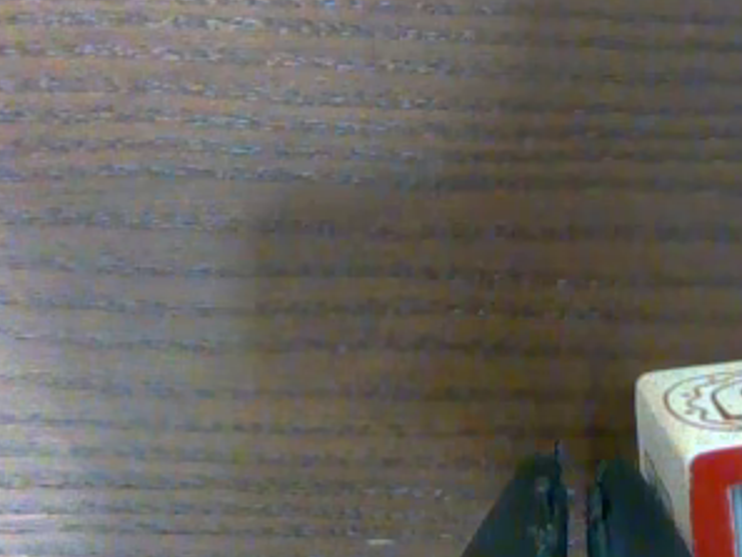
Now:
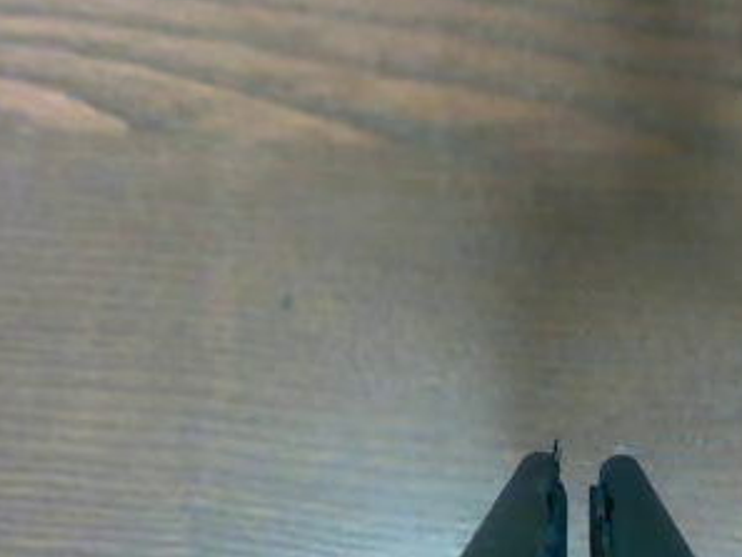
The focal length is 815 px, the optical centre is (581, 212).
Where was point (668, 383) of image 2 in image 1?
[73, 87]
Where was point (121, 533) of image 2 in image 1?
out of view
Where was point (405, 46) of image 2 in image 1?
out of view
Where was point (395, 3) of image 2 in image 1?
out of view
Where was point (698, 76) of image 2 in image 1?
out of view
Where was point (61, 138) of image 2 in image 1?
out of view
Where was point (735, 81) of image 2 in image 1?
out of view
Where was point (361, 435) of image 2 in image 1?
out of view
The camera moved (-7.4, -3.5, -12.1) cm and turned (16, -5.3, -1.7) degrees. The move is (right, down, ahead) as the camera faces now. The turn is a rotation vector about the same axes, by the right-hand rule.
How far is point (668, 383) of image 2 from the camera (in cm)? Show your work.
Same point in image 1: (73, 87)
Lens distortion: small
Corrected for the turn = (73, 87) rotated by (-16, 5.3, 1.7) degrees = (175, 304)
Parallax in x = 175 - 668 = -493 px
Pixels from centre = 175 - 581 = -406 px
Depth = (focal length * move right - pixels from centre * move ahead) / parallax = (815 * (-7.4) - (-406) * (-12.1)) / (-493) = (-6031 - 4912.6) / (-493) = -10943.6 / (-493) = 22.2 cm
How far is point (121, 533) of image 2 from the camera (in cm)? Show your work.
Same point in image 1: out of view, so can't triangulate
Depth ≈ 21.1 cm
